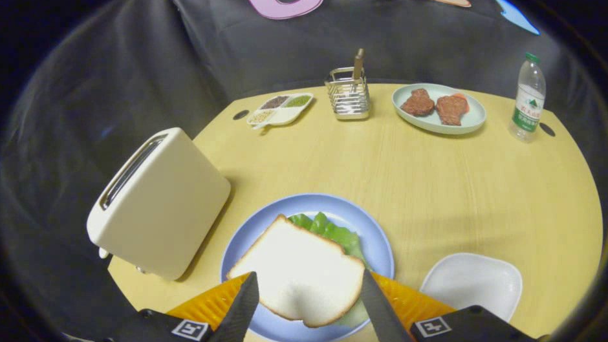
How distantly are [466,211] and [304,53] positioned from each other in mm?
712

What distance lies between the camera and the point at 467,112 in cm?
34.2

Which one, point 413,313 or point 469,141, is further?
point 469,141

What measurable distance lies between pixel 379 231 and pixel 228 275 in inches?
7.33

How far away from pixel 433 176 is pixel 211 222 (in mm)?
363

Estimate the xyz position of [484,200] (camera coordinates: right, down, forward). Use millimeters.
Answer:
(250, 36, 213)

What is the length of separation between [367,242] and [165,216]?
0.898 ft

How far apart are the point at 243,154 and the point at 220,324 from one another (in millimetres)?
424

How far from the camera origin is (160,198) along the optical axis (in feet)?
0.799

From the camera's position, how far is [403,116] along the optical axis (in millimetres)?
372

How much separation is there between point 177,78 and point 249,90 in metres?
0.334

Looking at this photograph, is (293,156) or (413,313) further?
(293,156)

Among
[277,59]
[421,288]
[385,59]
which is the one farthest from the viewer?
[277,59]

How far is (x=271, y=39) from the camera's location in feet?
2.024

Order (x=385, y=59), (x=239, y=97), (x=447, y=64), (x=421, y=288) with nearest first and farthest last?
(x=421, y=288) < (x=447, y=64) < (x=385, y=59) < (x=239, y=97)

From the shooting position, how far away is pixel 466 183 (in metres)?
0.243

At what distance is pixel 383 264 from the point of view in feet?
0.632

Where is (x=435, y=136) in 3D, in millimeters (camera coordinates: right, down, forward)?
(238, -80, 332)

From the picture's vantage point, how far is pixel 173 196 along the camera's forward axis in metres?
0.264

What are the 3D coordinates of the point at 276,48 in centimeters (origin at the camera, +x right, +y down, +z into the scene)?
(-10.5, -51.5, 64.7)

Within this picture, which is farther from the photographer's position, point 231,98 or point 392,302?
point 231,98

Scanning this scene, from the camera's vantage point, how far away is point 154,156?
9.22 inches

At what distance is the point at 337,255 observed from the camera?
7.54 inches
